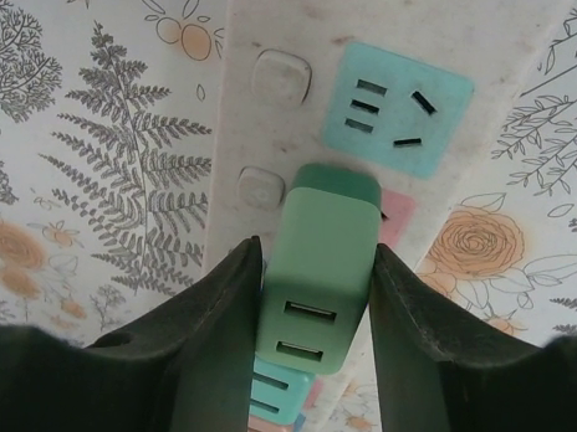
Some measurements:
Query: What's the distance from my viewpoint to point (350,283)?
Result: 0.123 metres
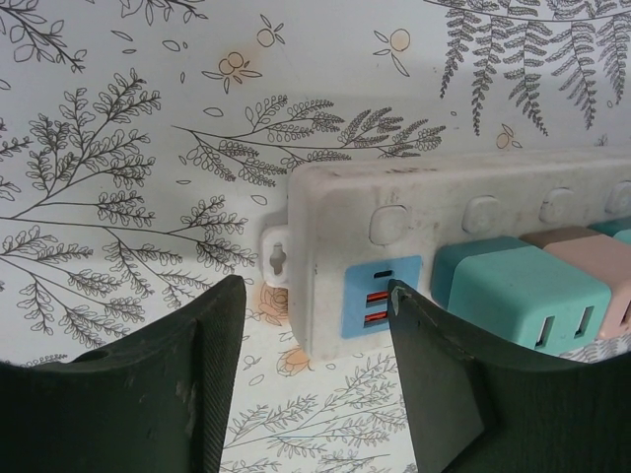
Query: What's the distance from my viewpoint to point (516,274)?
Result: 0.131 metres
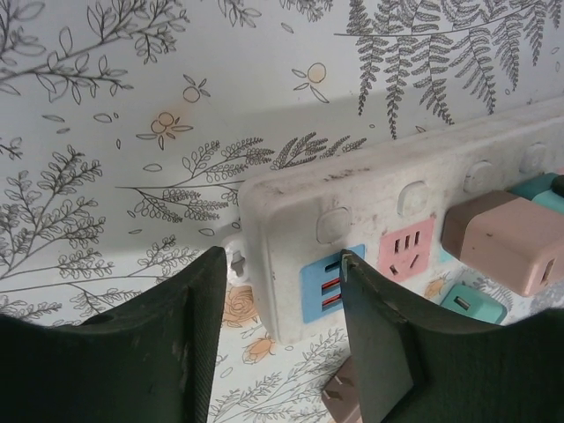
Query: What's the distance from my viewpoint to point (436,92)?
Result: 0.175 metres
